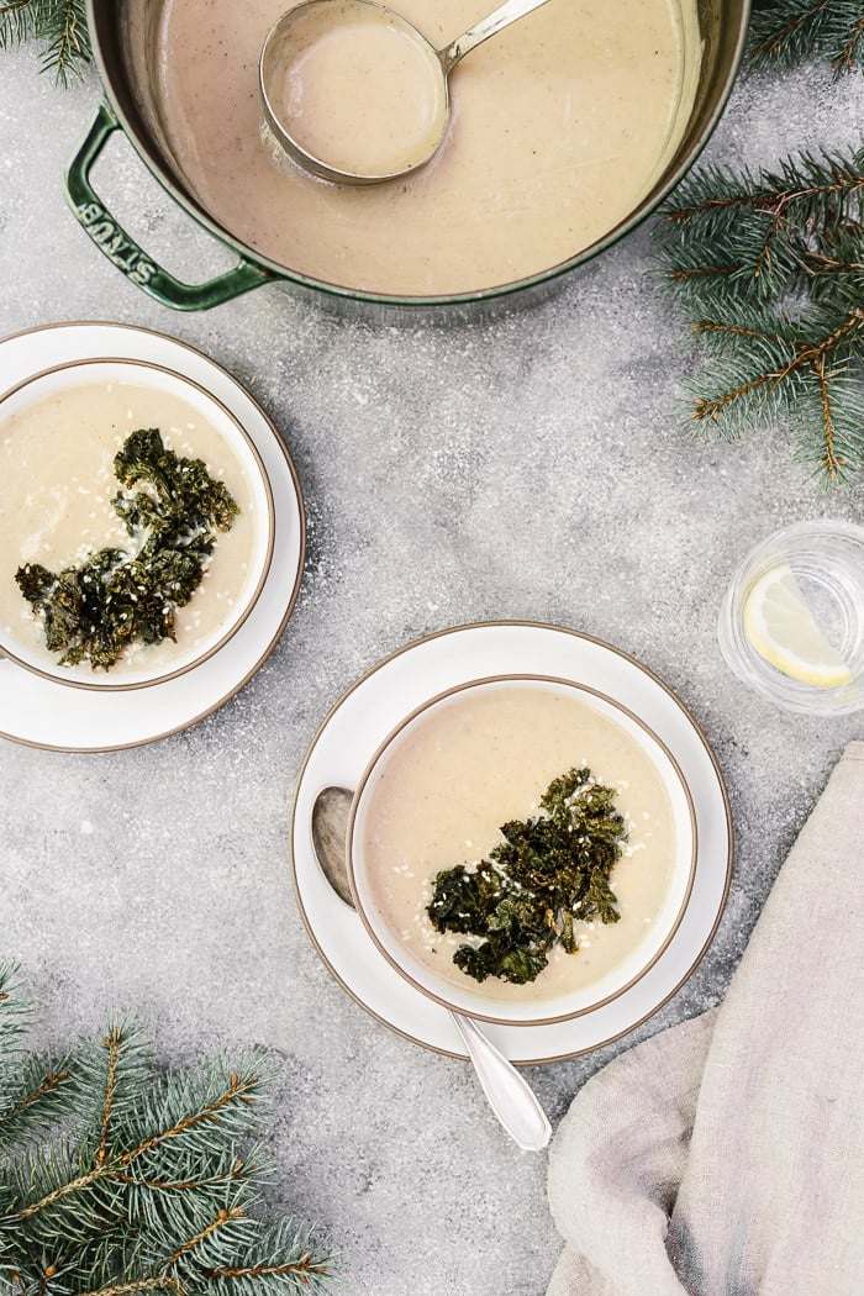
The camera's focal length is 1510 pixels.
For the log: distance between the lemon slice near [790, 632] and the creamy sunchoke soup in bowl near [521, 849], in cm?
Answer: 16.1 cm
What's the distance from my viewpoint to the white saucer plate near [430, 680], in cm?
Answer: 68.1 cm
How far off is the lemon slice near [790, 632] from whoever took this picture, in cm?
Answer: 69.3 cm
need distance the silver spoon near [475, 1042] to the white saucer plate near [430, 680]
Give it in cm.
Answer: 16.2 cm
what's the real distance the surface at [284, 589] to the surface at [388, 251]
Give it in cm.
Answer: 15.6 cm
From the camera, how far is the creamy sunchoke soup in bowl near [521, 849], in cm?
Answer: 65.9 cm
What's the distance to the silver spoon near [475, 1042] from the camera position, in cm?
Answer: 67.1 cm
